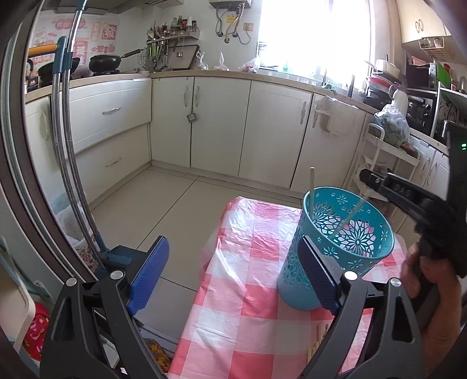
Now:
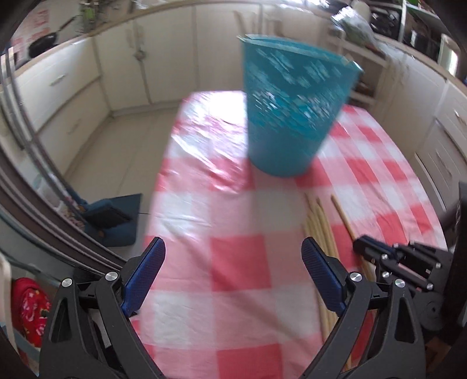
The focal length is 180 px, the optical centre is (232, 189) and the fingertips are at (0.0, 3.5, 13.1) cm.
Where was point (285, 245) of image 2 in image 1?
[289, 364]
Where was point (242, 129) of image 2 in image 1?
[277, 255]
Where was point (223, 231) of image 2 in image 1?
[243, 347]
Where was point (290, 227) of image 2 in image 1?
[297, 351]
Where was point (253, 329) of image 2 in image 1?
out of view
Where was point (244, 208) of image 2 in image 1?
[264, 332]
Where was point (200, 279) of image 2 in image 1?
[219, 376]
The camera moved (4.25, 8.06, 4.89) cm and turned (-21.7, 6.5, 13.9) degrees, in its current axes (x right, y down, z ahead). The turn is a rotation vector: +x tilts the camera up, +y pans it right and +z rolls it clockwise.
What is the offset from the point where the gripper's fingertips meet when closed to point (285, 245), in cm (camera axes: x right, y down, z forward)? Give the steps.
Same point in image 1: (289, 364)
Lens distortion: too large to triangulate
Estimated depth ~ 17.0 cm
Right of the camera ~ 5.4 cm
Down from the camera ~ 5.7 cm
From the fingertips = (right, down, depth) - fingertips = (5.4, 5.7, 17.0) - (0.0, 3.5, 13.1) = (5.4, 2.2, 3.9) cm
Would closing now pinch that exact spot? no
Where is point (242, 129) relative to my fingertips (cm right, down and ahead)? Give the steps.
Same point in image 1: (277, 255)
Lens distortion: too large to triangulate
Estimated depth ~ 28.7 cm
Right of the camera ~ 1.7 cm
Down from the camera ~ -10.0 cm
From the fingertips = (right, down, depth) - fingertips = (1.7, -10.0, 28.7) - (0.0, 3.5, 13.1) = (1.7, -13.5, 15.6) cm
Would closing now pinch that exact spot? no
